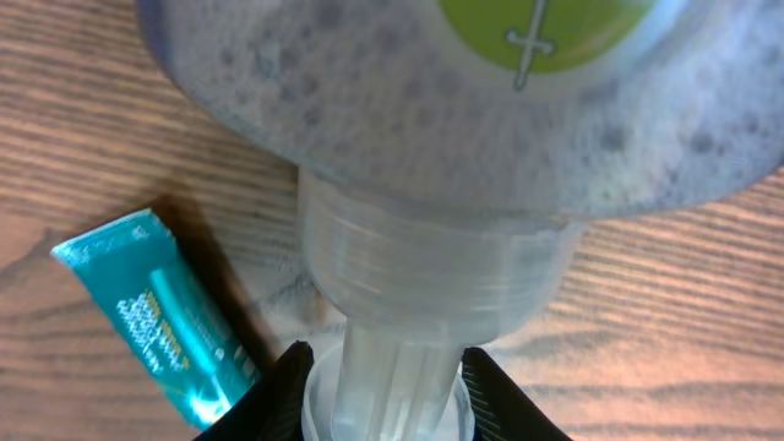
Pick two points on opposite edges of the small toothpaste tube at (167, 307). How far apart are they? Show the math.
Actual size ≈ 2.2 cm
Edge pixels: (126, 341), (198, 283)
Size in pixels = sqrt((198 - 126)^2 + (341 - 283)^2) = 92 px
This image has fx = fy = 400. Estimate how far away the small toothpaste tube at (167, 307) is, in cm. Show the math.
Depth = focal length * actual size / size in pixels = 400 * 2.2 / 92 = 9.6 cm
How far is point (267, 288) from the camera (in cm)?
10.2
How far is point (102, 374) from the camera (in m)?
0.12
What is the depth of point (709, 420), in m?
0.12
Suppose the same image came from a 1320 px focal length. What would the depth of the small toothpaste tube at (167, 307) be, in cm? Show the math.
Depth = focal length * actual size / size in pixels = 1320 * 2.2 / 92 = 31.6 cm
